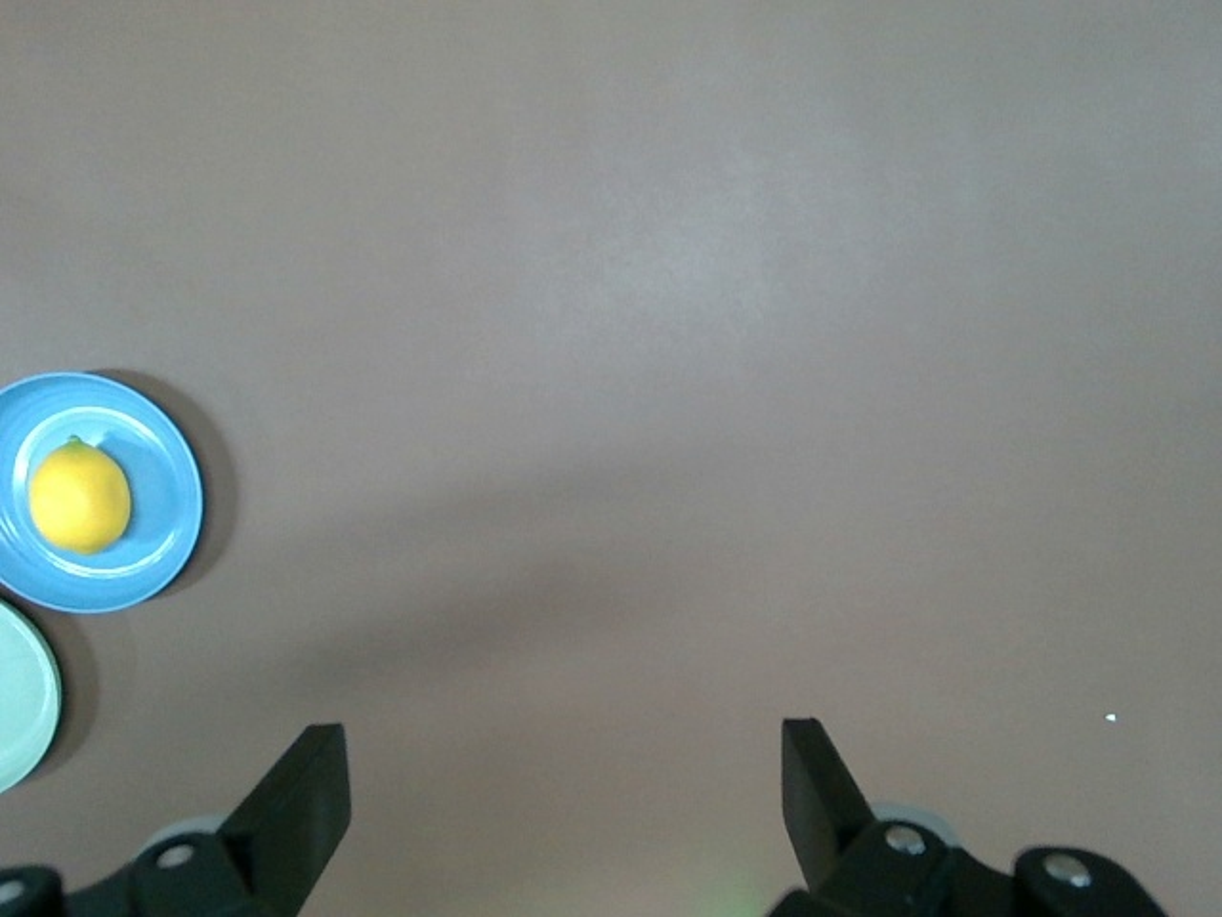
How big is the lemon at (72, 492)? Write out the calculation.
True size ≈ 7.7 cm
Edges: (42, 462), (117, 537)
Apparent size = √((117 - 42)² + (537 - 462)²) = 106 px
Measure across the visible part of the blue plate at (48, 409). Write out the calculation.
True size ≈ 19.5 cm
Edges: (101, 377), (101, 612)
Apparent size = 612 - 377 = 235 px
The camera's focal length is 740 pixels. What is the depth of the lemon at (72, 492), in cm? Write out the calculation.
Depth = focal length × true size / apparent size = 740 × 7.7 / 106 = 53.8 cm
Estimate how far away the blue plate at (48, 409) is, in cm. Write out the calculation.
Depth = focal length × true size / apparent size = 740 × 19.5 / 235 = 61.4 cm
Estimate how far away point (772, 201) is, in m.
0.592
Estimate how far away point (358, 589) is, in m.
0.632
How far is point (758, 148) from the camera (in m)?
0.586
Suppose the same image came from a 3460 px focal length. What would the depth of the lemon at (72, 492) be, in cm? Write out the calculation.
Depth = focal length × true size / apparent size = 3460 × 7.7 / 106 = 251.3 cm
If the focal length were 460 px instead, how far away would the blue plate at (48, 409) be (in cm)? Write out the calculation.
Depth = focal length × true size / apparent size = 460 × 19.5 / 235 = 38.2 cm
